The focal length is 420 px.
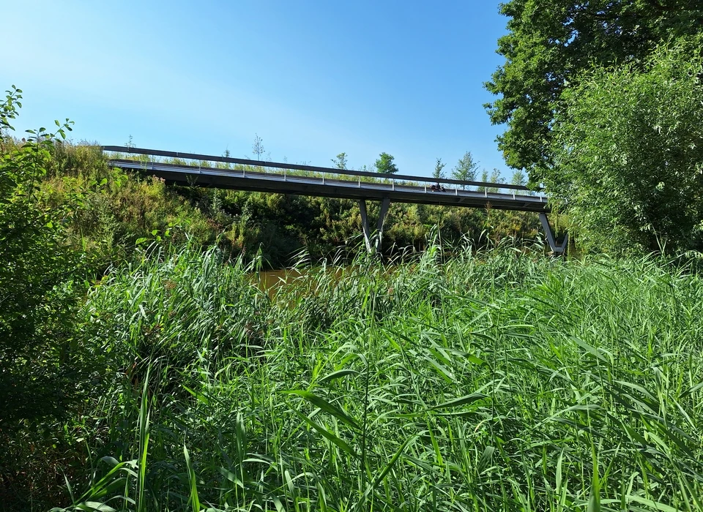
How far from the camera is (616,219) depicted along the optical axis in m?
8.16

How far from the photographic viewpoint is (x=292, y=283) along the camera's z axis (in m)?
5.32

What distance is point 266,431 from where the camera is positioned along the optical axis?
6.81ft

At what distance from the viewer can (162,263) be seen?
4965mm

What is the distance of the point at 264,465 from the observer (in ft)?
7.00

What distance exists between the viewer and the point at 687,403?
219 centimetres

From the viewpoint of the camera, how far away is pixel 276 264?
16.4 meters

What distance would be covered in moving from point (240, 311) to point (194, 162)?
74.7 ft

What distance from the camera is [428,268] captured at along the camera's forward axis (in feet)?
18.4

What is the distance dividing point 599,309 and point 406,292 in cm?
220

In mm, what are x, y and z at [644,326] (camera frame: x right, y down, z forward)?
(2147, 517, 3066)

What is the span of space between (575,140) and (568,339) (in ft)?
25.6

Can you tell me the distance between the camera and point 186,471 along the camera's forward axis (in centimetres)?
215

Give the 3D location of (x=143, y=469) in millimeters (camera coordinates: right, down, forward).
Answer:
(-780, 805, 1573)

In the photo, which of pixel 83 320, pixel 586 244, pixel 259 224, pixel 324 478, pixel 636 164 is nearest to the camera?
pixel 324 478

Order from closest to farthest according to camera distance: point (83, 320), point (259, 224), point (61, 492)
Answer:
point (61, 492), point (83, 320), point (259, 224)

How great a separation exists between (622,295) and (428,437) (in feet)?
9.29

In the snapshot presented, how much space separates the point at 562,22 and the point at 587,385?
15.2 metres

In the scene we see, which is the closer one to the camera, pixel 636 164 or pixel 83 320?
pixel 83 320

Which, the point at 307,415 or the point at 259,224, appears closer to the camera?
the point at 307,415

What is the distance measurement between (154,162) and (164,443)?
19.9m

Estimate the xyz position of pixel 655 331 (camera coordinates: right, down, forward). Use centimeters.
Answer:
(218, 54, 300)
